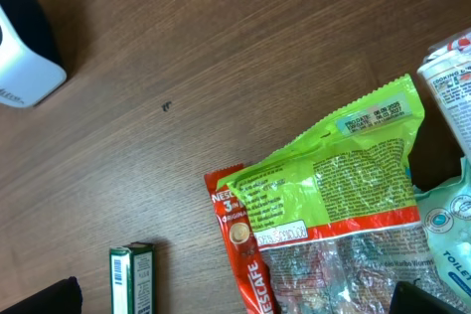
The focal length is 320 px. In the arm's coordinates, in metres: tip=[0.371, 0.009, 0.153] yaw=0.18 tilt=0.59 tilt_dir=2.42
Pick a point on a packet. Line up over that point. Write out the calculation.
Packet: pixel (256, 287)
Where the gripper would land: (309, 237)
Gap right in the picture ≈ -0.045 m
Gap up in the picture ≈ -0.045 m
Picture right, in the arm's axes = (cos(yaw), sin(yaw)) = (cos(0.18), sin(0.18)) = (0.984, 0.179)
Picture up, in the arm's axes = (-sin(yaw), cos(yaw)) = (-0.179, 0.984)
Move = gap right × picture right + gap up × picture up = -0.045 × (0.984, 0.179) + (-0.045) × (-0.179, 0.984) = (-0.036, -0.052) m
Goal = tip + move = (0.371, 0.009) + (-0.036, -0.052) = (0.335, -0.043) m
Distance to move = √((-0.036)² + (-0.052)²) = 0.063 m
Lined up before the move (within 0.02 m)? 0.063 ≥ 0.02, so no
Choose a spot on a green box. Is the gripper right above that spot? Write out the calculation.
Green box: pixel (133, 294)
Where the gripper would land: (309, 237)
Gap right in the picture ≈ -0.155 m
Gap up in the picture ≈ -0.062 m
Picture right, in the arm's axes = (cos(yaw), sin(yaw)) = (cos(0.18), sin(0.18)) = (0.984, 0.179)
Picture up, in the arm's axes = (-sin(yaw), cos(yaw)) = (-0.179, 0.984)
Move = gap right × picture right + gap up × picture up = -0.155 × (0.984, 0.179) + (-0.062) × (-0.179, 0.984) = (-0.141, -0.089) m
Goal = tip + move = (0.371, 0.009) + (-0.141, -0.089) = (0.230, -0.080) m
Distance to move = √((-0.141)² + (-0.089)²) = 0.167 m
Lined up (within 0.02 m)? 0.167 ≥ 0.02, so no
